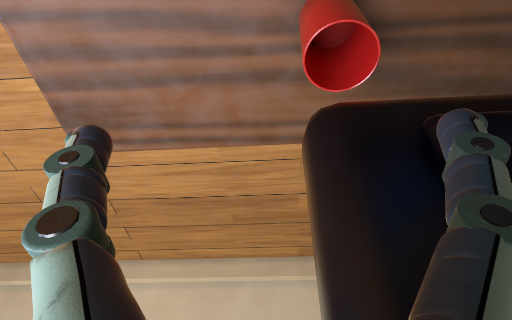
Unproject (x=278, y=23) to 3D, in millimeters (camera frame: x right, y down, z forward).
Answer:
(28, -169, 416)

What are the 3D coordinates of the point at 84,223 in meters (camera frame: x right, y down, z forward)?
(-0.031, 0.011, 0.060)

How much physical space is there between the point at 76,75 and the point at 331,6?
356 mm

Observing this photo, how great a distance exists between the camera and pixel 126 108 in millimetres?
507

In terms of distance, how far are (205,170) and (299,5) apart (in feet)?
4.141

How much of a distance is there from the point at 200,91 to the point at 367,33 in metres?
0.238

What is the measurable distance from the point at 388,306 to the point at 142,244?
2117 millimetres

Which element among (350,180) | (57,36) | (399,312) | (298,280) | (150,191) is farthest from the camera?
(298,280)

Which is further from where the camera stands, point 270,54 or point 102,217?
point 270,54

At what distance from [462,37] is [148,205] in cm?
165.4

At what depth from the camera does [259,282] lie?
6.894ft

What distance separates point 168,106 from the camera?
1.651 ft

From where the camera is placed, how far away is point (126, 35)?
1.414 ft

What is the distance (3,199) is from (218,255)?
1.219 meters

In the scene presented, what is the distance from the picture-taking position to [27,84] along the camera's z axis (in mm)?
1309

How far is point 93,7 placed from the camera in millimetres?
408

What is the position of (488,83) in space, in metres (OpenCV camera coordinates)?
(0.322, -0.106, 0.466)

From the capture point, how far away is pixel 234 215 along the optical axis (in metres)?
1.836

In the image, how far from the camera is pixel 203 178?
164.4 centimetres

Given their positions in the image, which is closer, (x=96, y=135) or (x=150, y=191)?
(x=96, y=135)

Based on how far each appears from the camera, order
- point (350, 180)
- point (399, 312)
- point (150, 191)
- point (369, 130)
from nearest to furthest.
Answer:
1. point (399, 312)
2. point (350, 180)
3. point (369, 130)
4. point (150, 191)

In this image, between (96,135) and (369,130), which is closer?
(96,135)

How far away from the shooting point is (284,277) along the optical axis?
2.023 meters
